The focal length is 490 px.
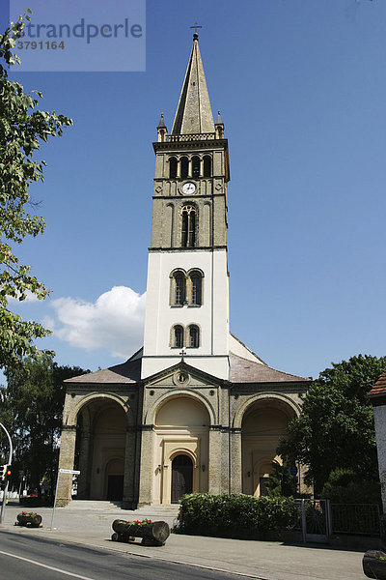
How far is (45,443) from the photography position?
45188 mm

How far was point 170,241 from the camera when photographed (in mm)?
38438

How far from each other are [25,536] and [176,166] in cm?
3083

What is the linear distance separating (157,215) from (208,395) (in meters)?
14.8

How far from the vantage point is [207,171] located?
4094 centimetres

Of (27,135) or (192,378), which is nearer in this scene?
(27,135)

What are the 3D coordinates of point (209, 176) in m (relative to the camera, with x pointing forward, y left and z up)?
(40.38, -1.39, 9.34)

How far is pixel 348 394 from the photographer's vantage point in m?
23.7

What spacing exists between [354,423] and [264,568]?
12045 mm

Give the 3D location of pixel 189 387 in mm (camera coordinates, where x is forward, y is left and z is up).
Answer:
(33875, 233, -6702)

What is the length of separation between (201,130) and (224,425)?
82.1 ft

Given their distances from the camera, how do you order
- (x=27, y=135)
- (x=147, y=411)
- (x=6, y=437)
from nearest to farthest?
1. (x=27, y=135)
2. (x=147, y=411)
3. (x=6, y=437)

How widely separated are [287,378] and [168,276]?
11.5 meters

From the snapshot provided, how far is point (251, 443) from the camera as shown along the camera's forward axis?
1425 inches

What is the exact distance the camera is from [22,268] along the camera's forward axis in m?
9.48

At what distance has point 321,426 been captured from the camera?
22.8m

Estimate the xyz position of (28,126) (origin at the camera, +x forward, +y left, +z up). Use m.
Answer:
(9.30, 3.12, 3.10)

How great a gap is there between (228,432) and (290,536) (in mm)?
15529

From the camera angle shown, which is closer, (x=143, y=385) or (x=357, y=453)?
(x=357, y=453)

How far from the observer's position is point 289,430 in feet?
81.8

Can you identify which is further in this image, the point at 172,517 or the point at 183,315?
the point at 183,315

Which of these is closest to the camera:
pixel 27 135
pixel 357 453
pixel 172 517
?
pixel 27 135

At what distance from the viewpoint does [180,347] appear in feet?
116
